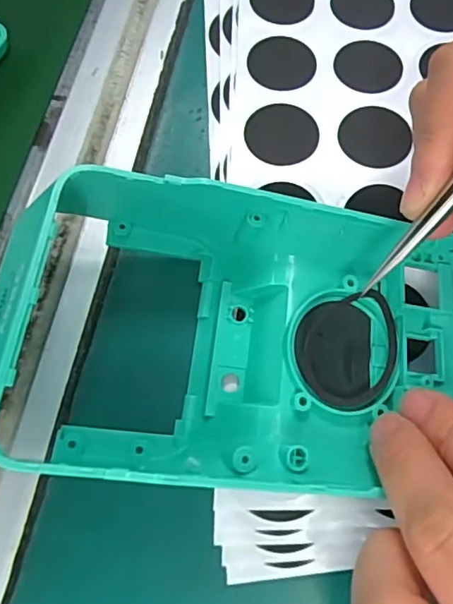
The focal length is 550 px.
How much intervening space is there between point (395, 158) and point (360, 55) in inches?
2.15

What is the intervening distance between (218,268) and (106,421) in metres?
0.06

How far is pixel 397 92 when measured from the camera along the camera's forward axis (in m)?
0.22

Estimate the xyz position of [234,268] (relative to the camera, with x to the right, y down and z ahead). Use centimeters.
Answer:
(0.4, -1.4, 19.3)

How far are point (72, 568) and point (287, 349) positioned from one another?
0.09 metres

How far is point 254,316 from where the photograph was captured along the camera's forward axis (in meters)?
0.19

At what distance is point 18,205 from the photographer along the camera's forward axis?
22.9 cm

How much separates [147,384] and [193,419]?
0.067 feet

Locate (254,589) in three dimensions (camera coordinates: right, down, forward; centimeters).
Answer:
(1.0, 8.0, 18.2)

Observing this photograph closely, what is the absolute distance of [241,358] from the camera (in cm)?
19.0

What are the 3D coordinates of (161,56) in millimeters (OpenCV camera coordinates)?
(-29, -111, 236)

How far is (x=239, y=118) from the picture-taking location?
0.715 ft

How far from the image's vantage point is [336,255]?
184 millimetres

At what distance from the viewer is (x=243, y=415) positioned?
17.6cm

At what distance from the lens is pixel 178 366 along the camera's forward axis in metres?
0.20

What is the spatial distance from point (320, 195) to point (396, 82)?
65 millimetres

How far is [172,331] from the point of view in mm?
201
